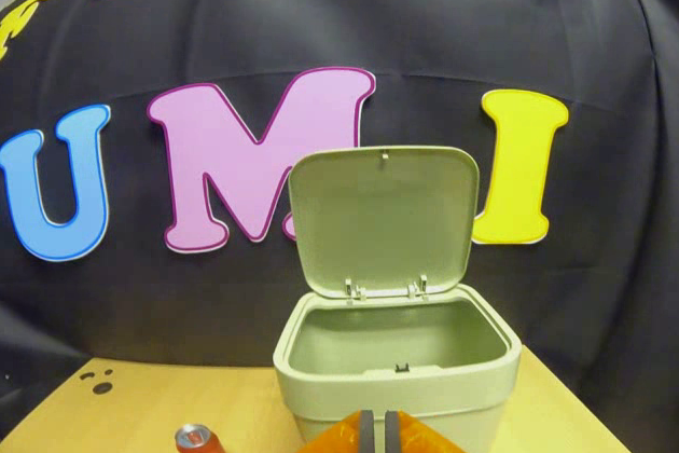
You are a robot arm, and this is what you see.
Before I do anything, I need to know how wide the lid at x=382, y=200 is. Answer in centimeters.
It measures about 19.3 cm.
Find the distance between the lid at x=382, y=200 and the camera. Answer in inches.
13.8 in from the camera.
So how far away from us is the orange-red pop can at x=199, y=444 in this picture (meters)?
About 0.338 m from the camera.
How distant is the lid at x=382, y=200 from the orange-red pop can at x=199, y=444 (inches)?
15.6 in or so.
